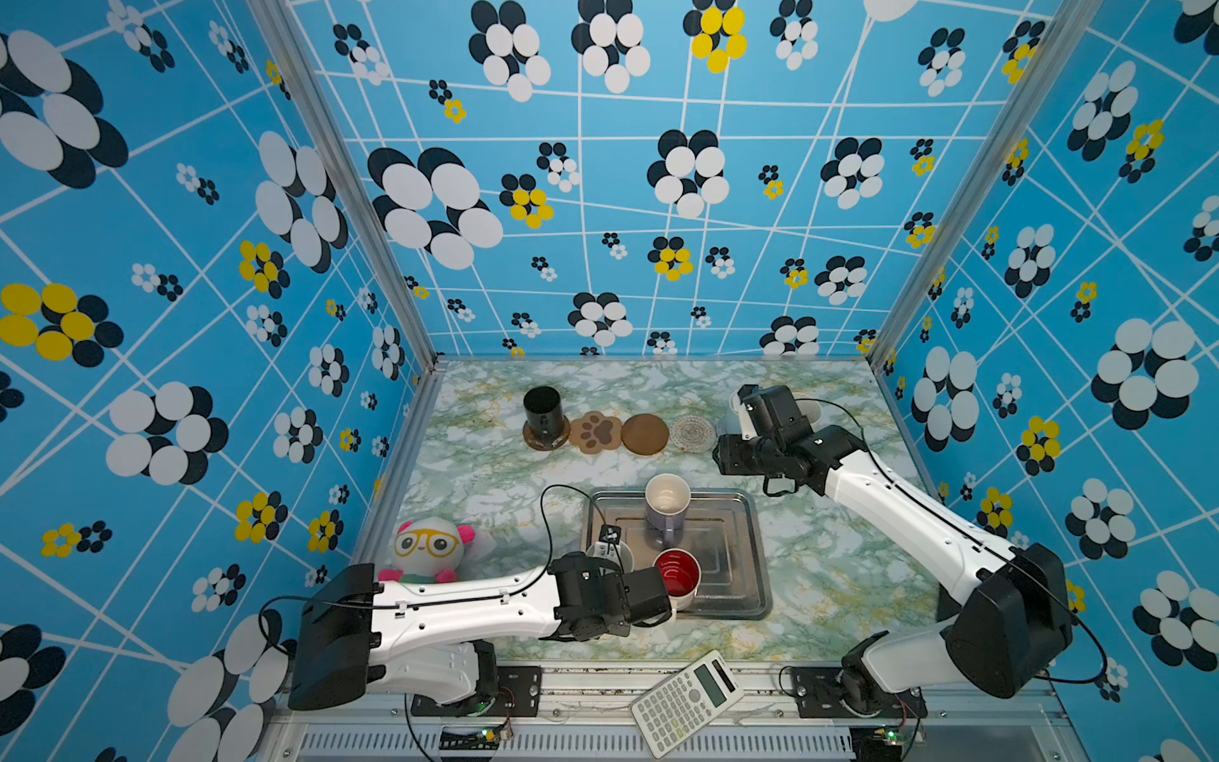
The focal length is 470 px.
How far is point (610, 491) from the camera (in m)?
0.981
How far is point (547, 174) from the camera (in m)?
0.908
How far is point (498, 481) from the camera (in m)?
1.007
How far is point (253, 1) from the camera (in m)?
0.675
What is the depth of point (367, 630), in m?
0.479
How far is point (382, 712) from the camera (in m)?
0.736
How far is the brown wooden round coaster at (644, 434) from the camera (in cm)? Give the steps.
True span ≈ 10.9 cm
Edges: (621, 434), (668, 434)
Span in pixels = 668 − 621 = 47 px
Distance from the camera = focal length × true span ÷ span in pixels = 470 × 10.9 ÷ 47 = 109.0 cm
